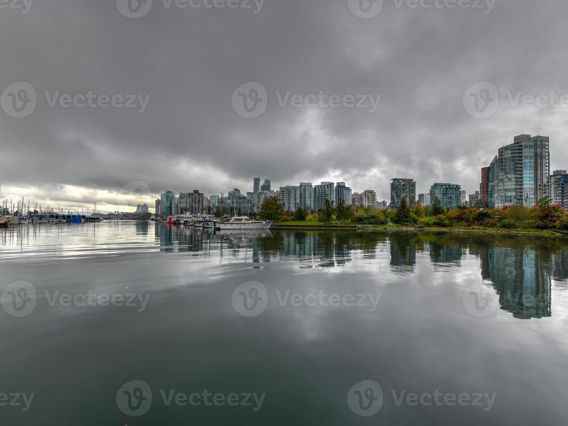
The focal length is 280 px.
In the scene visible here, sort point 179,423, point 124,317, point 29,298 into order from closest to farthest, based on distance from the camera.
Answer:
point 179,423, point 124,317, point 29,298

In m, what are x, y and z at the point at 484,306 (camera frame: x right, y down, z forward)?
(6.42, 3.03, 9.11)

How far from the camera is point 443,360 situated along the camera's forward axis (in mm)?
5748

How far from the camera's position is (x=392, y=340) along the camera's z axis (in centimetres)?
657

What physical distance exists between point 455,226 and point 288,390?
244ft

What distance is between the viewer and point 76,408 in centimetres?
420

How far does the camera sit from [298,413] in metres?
4.25

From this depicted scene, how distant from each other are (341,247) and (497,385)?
22213mm

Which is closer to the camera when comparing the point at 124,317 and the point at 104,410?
the point at 104,410

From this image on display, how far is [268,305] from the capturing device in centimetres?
901

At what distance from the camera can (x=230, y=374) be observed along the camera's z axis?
5114 mm

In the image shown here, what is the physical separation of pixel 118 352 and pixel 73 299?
16.0 ft

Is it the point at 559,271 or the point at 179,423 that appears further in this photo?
the point at 559,271

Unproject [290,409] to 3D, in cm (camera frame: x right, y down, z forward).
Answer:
(9, 304, 431)

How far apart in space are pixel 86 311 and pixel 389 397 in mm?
8282

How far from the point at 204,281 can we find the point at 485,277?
12.9 metres

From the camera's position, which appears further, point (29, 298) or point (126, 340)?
point (29, 298)

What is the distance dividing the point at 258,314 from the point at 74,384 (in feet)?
14.8

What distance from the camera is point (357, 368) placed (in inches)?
213

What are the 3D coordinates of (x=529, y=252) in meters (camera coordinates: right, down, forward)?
(19.95, 3.28, 23.15)

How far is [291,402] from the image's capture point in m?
4.46

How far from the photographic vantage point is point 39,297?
9.30 meters

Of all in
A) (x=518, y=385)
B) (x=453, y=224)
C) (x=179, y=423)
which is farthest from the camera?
(x=453, y=224)
